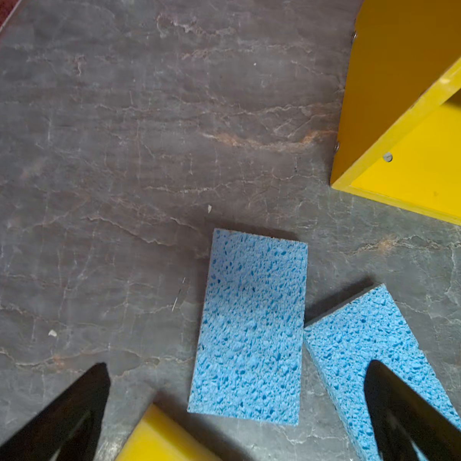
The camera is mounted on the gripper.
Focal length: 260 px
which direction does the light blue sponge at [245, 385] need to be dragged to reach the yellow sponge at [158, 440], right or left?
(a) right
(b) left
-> (b) left
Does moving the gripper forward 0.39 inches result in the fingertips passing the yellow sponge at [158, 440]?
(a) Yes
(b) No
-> (b) No
